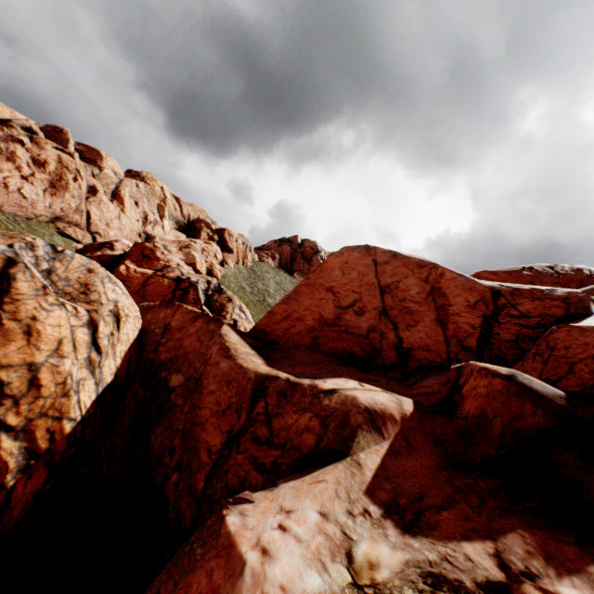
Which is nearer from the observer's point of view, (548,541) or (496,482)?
(548,541)

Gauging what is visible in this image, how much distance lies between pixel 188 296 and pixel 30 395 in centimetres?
1195

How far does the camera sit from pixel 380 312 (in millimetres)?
21234

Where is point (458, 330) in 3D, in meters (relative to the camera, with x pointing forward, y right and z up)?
(18.20, 9.93, -2.08)

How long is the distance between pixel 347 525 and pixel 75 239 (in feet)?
86.2

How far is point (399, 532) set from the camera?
6.61 metres

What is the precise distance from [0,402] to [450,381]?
15.8 meters

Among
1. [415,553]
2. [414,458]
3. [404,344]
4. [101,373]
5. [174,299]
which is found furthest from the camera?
[174,299]

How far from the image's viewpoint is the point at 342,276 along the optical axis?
23.2 m

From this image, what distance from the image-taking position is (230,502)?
6.94m

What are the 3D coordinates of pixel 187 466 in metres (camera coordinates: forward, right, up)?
(11.34, -4.20, -6.47)

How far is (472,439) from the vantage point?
32.4ft

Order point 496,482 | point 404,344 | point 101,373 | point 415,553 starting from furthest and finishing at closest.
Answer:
point 404,344 → point 101,373 → point 496,482 → point 415,553

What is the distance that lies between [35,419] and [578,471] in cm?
1610

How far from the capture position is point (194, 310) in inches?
703

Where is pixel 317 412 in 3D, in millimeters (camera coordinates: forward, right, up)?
(10078, 709, -3921)

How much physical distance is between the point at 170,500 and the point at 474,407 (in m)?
11.6

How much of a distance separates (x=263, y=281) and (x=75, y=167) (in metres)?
34.2

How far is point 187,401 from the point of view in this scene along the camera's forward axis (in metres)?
13.5

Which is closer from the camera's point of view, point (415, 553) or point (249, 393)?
point (415, 553)

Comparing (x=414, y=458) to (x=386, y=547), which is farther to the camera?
(x=414, y=458)

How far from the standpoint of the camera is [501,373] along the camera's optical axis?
411 inches

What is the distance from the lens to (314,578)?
5156 millimetres
